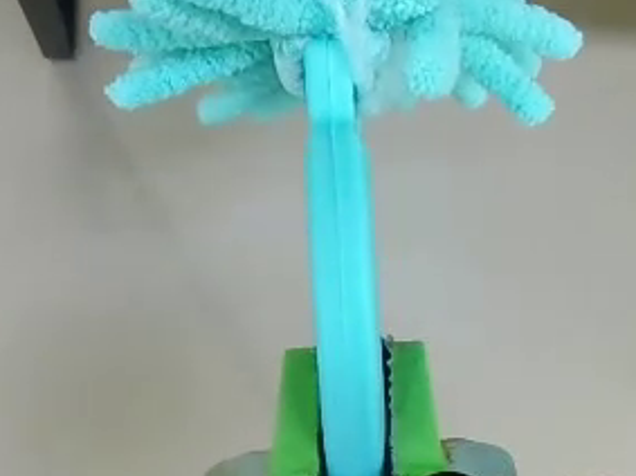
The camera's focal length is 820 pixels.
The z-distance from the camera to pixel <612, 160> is 36 cm.
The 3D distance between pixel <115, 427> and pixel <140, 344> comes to 4 cm.
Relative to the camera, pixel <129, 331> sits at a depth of 31 cm.
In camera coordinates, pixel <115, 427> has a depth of 31 cm.
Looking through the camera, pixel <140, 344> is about 31 cm away.
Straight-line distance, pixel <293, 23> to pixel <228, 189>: 21 cm.
